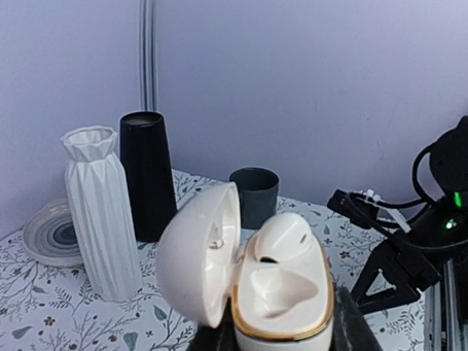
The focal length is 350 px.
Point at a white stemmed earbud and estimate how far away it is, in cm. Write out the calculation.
Location: (284, 237)
Edge pixels: (256, 237), (313, 237)
Span in pixels = 313 - 256 = 57 px
True span: about 1.6 cm
Distance = focal length * true span / span in pixels = 350 * 1.6 / 57 = 9.8 cm
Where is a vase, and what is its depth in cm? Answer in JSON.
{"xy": [95, 177], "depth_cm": 35.9}
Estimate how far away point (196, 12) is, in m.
0.753
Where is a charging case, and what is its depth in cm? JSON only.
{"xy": [280, 293], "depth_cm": 7.4}
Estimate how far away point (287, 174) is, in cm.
78.8
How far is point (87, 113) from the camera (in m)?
0.674
